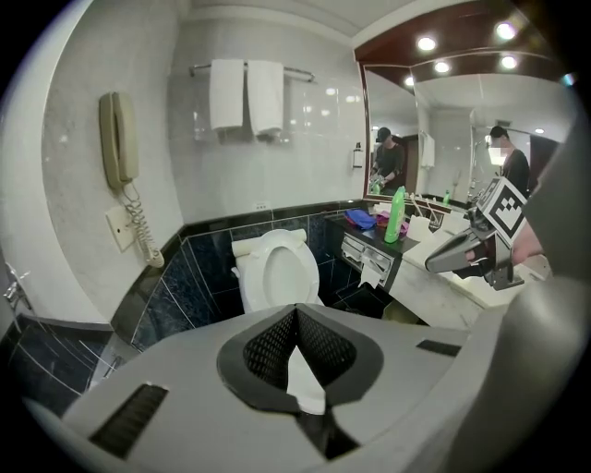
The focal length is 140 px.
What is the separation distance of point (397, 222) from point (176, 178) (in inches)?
38.94

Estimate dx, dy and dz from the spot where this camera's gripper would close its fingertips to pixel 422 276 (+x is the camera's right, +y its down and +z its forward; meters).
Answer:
(0.463, 0.100, 0.287)

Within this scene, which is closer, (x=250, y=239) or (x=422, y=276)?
(x=422, y=276)

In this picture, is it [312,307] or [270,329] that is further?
[312,307]

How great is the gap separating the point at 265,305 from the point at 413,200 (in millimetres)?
1114

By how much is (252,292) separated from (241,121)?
2.357ft

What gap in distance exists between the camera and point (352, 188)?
93.2 centimetres

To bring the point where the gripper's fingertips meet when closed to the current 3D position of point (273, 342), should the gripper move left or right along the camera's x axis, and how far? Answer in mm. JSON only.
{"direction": "left", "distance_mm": 22}

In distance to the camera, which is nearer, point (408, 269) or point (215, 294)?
point (408, 269)

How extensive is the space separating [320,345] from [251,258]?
0.520m

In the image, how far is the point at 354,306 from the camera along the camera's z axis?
3.829ft

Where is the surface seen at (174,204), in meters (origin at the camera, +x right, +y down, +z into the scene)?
(-0.541, -0.138, 0.503)

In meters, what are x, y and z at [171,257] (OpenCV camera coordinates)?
(-0.462, 0.083, 0.419)

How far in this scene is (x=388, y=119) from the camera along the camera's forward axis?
75.6 cm

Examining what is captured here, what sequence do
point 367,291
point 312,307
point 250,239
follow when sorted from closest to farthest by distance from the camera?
1. point 312,307
2. point 250,239
3. point 367,291

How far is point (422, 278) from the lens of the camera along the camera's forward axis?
15.63 inches

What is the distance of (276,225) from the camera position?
0.798 meters

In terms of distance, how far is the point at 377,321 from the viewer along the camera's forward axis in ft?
0.231

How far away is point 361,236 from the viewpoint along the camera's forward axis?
2.148 ft

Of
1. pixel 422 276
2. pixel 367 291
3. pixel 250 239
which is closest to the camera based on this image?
pixel 422 276

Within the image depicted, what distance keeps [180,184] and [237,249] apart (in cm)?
42.5

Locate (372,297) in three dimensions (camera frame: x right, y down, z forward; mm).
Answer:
(775, 626, 1217)

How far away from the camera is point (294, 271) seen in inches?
25.51

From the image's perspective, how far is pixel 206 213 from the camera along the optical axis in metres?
0.622

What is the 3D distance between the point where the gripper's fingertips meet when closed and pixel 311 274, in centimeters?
57.1

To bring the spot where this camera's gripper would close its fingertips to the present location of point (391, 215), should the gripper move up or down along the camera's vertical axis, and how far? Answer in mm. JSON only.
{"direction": "up", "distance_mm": 134}

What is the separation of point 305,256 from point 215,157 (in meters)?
0.623
